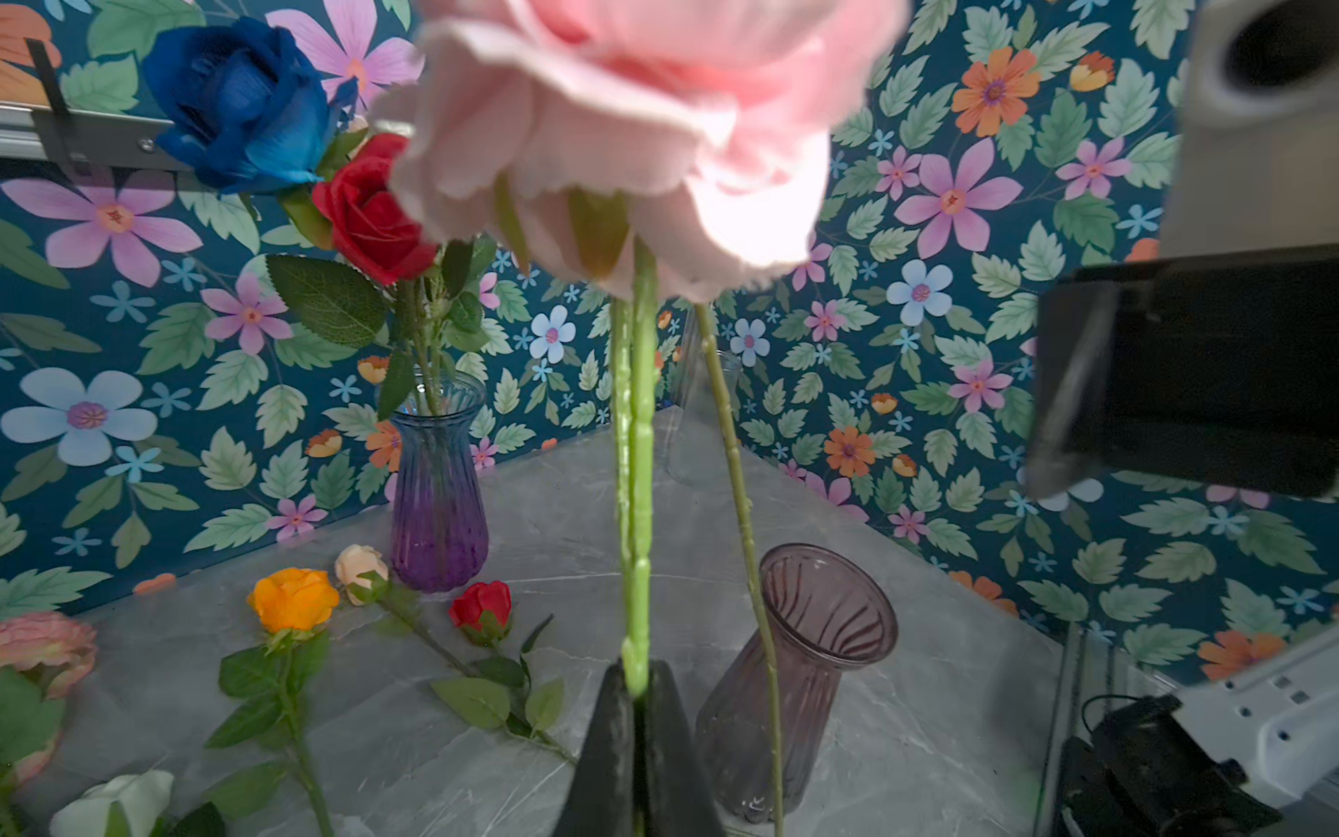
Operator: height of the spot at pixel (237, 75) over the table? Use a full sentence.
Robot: Measured up from the table, the spot at pixel (237, 75) is at 449 millimetres.
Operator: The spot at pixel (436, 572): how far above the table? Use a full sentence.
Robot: The spot at pixel (436, 572) is 30 millimetres above the table.
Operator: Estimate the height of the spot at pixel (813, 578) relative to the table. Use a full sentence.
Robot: Relative to the table, the height of the spot at pixel (813, 578) is 195 millimetres.
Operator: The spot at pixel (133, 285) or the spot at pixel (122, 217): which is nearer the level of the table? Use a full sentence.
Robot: The one that's lower is the spot at pixel (133, 285).
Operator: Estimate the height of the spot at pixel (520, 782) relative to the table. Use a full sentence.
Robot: Measured up from the table, the spot at pixel (520, 782) is at 0 millimetres.
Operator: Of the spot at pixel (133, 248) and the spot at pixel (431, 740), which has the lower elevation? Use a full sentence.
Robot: Of the spot at pixel (133, 248) and the spot at pixel (431, 740), the spot at pixel (431, 740) is lower.
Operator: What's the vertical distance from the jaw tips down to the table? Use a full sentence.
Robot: To bring its tips level with the table, the hand must descend 364 millimetres.
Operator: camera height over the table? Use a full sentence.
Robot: The lens's height over the table is 454 millimetres.
